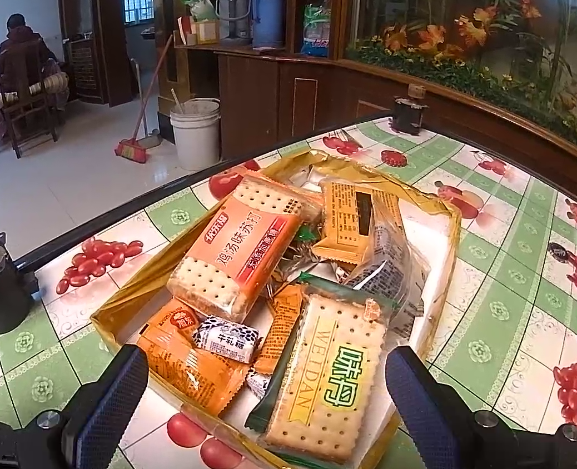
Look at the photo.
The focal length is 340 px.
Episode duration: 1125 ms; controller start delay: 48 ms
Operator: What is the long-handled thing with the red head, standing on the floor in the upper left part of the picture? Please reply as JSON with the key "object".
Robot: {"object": "broom"}
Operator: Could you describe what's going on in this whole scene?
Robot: A box of individually wrapped crackers and other snacks sits on a table with a green and white checked, fruit-patterned covering, with dark gripper fingers reaching in from the bottom corners. Behind it are dark wooden cabinets, a large glass display with orange flowers and greenery, and a white bucket on the floor. Off to the upper left, someone is sitting on a chair near a doorway.
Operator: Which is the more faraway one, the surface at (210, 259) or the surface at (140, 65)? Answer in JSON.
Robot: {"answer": "surface at (140, 65)"}
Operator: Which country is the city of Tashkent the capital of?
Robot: Uzbekistan
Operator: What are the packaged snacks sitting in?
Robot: A shallow box with yellowish edges
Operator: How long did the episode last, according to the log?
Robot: The episode lasted 1125 ms.
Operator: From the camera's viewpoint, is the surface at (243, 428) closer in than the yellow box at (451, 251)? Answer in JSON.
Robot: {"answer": true}
